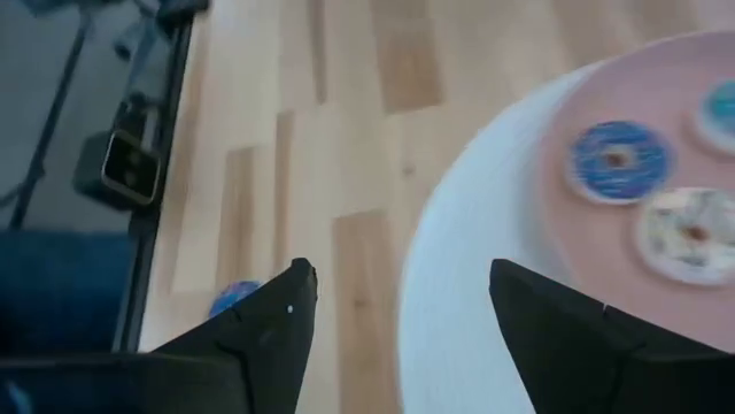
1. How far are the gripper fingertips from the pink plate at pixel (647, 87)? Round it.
approximately 21cm
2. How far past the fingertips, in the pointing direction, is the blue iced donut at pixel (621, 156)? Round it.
approximately 10cm
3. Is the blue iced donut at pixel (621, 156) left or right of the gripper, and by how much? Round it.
right by 13cm
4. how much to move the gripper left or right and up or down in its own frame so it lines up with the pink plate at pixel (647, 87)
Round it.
right by 16cm, then up by 5cm
